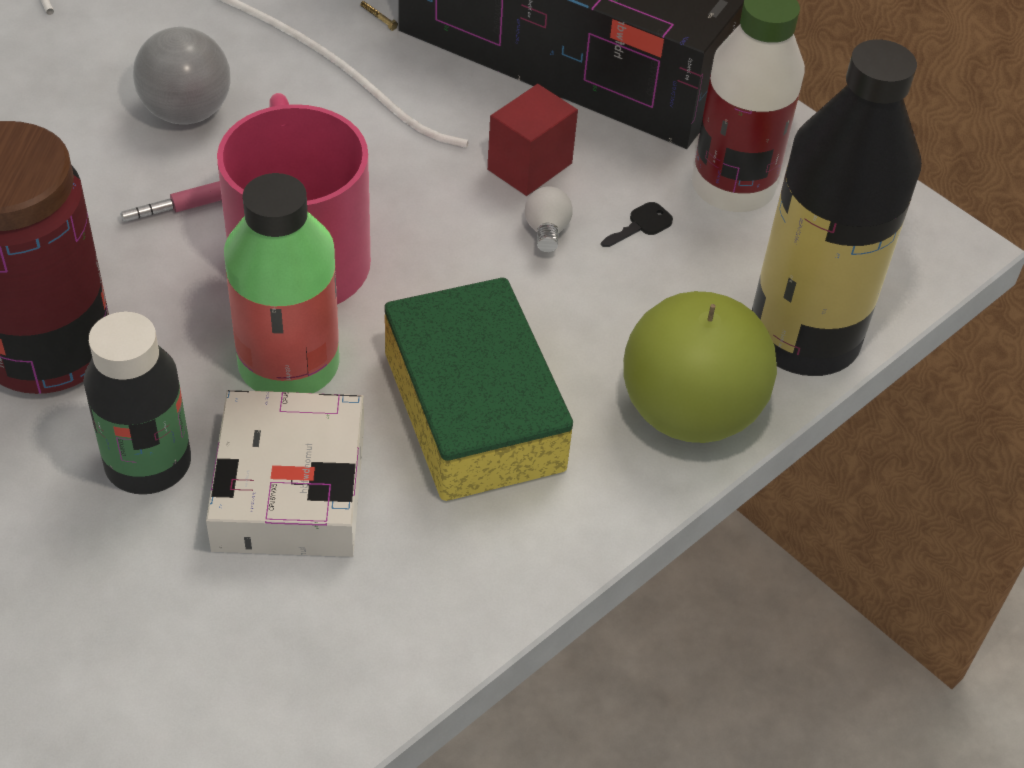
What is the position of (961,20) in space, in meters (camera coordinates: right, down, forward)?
(0.347, -0.280, 1.237)

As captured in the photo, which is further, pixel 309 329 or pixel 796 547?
pixel 796 547

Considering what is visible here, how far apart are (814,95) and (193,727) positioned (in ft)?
2.933

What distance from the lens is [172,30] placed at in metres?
0.932

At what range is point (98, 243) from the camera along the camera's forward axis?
89.7cm

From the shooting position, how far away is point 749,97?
87.5cm

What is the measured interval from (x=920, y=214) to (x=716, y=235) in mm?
125

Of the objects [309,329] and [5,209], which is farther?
[309,329]

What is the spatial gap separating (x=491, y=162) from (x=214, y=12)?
228mm

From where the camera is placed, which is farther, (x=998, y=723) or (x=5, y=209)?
(x=998, y=723)

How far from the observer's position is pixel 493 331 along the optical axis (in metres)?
0.817

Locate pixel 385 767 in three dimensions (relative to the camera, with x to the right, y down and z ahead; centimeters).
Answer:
(-5.6, 16.9, 70.8)

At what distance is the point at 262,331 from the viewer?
2.606 feet

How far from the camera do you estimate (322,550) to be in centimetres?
76.9

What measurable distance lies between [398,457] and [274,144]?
192 mm

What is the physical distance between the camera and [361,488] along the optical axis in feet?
2.624

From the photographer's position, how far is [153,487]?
0.788m

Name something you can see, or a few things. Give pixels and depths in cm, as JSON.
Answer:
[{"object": "sponge", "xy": [476, 388], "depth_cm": 79.3}]
